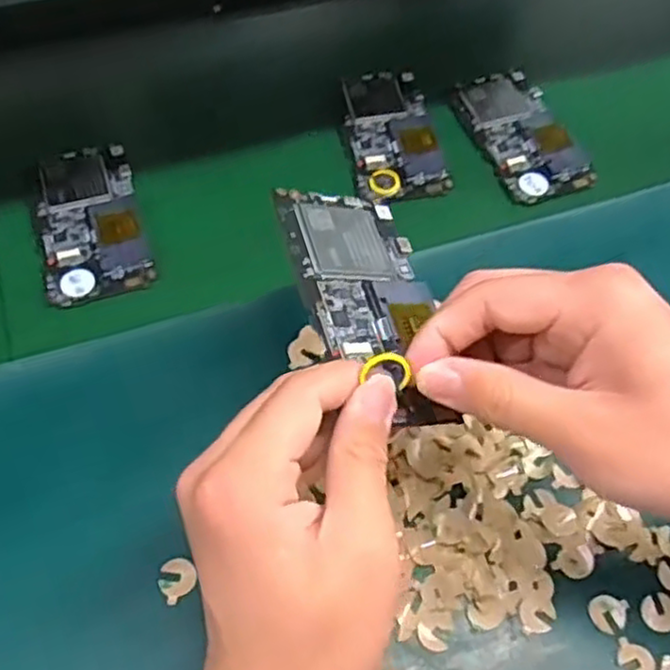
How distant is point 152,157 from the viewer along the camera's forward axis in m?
0.724

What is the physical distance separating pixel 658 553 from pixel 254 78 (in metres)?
0.591

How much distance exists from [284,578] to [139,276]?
272mm

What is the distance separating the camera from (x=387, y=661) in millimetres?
324

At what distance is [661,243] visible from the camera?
43.9 centimetres

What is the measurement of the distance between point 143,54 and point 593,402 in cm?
59.3

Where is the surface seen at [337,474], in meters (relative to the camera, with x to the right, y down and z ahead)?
(0.001, 0.050, 0.253)

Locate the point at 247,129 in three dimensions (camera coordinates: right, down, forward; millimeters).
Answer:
(-92, -216, 757)

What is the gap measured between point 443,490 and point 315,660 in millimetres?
155

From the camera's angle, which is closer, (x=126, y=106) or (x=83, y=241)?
(x=83, y=241)

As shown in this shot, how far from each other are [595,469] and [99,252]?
0.328 metres

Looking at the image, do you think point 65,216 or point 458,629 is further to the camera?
point 65,216

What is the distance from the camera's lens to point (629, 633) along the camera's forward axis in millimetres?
332

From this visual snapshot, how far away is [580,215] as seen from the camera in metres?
0.434

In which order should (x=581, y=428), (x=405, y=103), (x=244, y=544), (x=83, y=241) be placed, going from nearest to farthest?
(x=244, y=544)
(x=581, y=428)
(x=83, y=241)
(x=405, y=103)

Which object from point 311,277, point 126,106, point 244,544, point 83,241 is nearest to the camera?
point 244,544

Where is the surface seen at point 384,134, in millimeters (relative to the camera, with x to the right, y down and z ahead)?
(35, -143, 510)

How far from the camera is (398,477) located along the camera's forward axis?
0.367 metres

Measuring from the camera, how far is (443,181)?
488 millimetres

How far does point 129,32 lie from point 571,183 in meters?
0.439

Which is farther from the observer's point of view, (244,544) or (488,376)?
(488,376)

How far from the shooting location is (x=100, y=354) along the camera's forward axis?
0.409 meters

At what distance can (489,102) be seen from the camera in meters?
0.526
